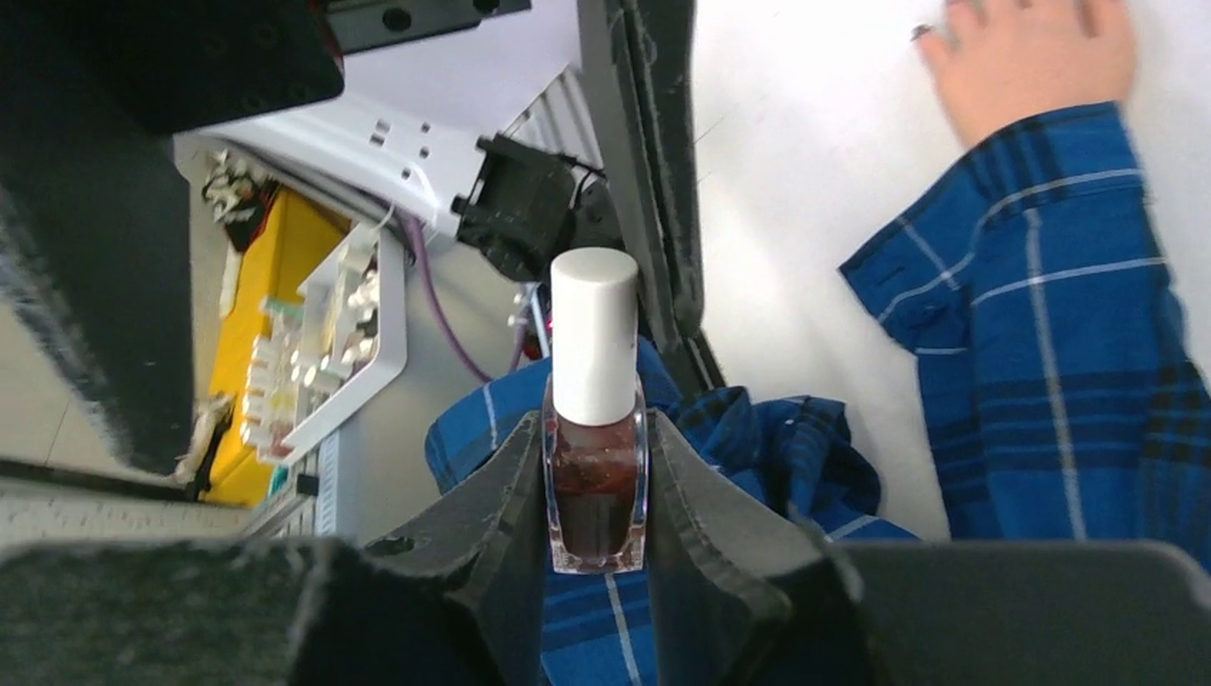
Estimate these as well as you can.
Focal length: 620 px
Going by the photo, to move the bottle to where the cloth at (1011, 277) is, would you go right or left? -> right
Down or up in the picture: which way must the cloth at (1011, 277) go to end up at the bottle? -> down
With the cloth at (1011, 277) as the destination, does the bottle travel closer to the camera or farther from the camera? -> farther
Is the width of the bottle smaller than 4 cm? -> yes
